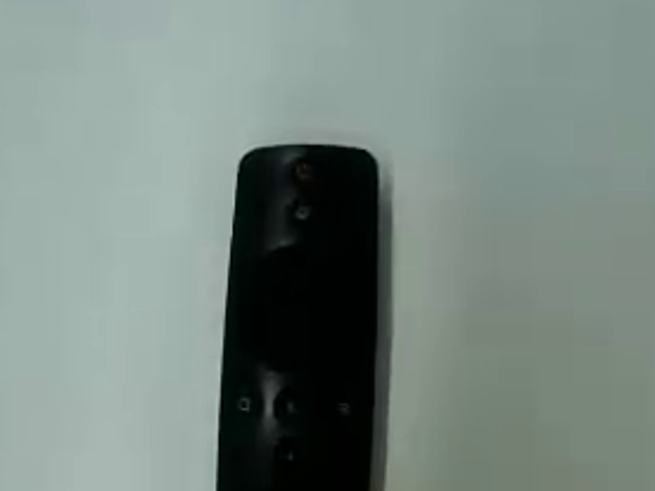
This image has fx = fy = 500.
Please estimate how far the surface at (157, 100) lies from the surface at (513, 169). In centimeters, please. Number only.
11.5
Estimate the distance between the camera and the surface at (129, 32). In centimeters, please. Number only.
16.3
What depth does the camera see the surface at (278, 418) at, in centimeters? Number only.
10.5
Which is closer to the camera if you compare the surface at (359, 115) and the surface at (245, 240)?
surface at (245, 240)
